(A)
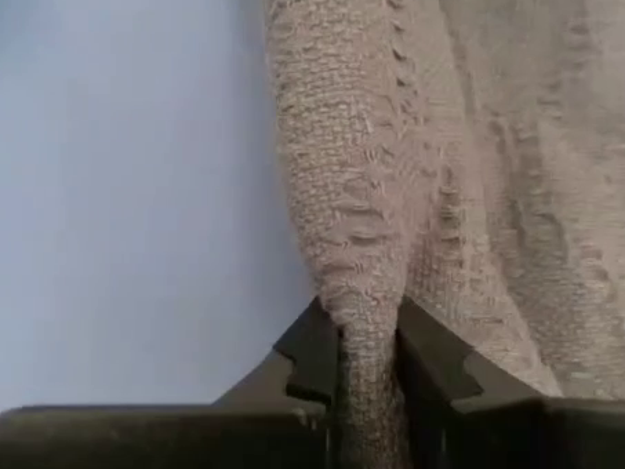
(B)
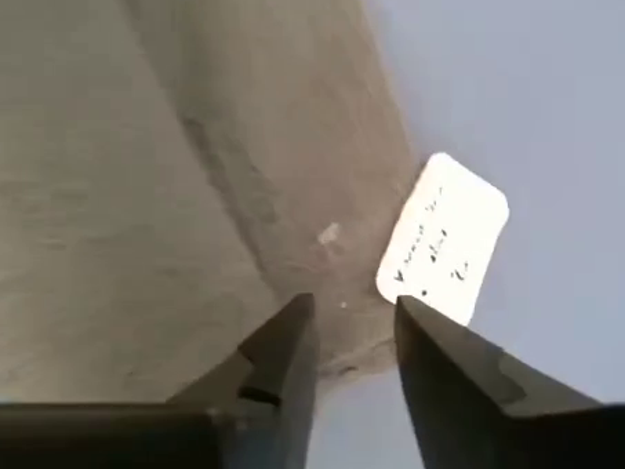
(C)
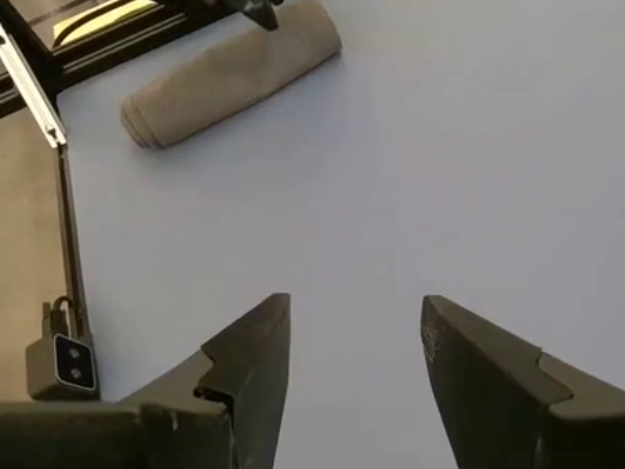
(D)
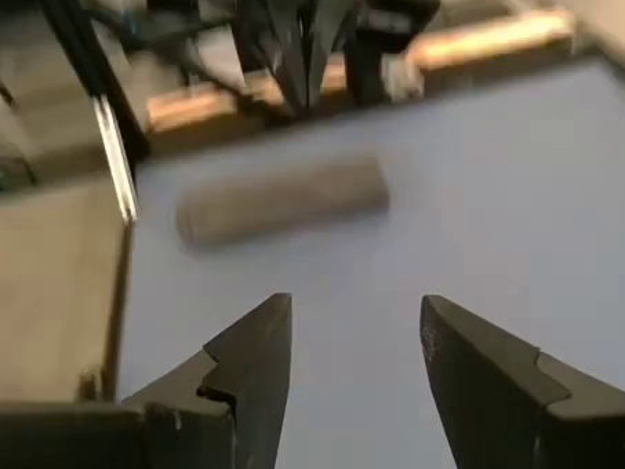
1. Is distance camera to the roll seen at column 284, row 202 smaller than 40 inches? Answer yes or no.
yes
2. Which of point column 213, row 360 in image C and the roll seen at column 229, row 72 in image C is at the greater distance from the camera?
the roll seen at column 229, row 72 in image C
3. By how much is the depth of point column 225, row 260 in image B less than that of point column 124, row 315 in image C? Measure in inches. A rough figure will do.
11 inches
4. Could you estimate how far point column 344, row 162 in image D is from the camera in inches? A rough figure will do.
26 inches
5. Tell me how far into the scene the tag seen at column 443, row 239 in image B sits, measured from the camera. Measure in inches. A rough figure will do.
6 inches
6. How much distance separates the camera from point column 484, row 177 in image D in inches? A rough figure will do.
24 inches
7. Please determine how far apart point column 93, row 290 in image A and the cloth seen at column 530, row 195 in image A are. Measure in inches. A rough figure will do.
6 inches
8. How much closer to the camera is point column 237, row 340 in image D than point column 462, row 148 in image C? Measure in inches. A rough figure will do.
15 inches
